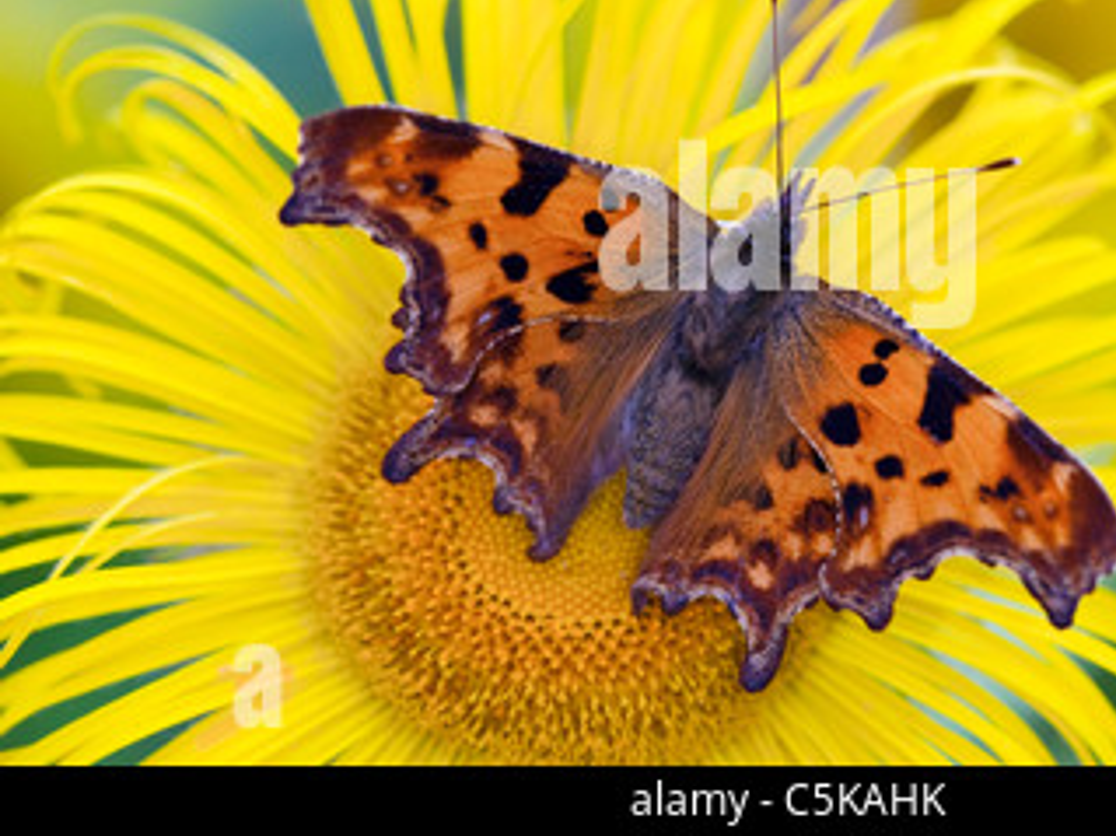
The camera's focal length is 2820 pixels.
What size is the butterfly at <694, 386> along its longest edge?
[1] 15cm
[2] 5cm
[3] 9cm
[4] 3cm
2
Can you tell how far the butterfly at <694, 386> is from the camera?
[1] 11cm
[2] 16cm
2
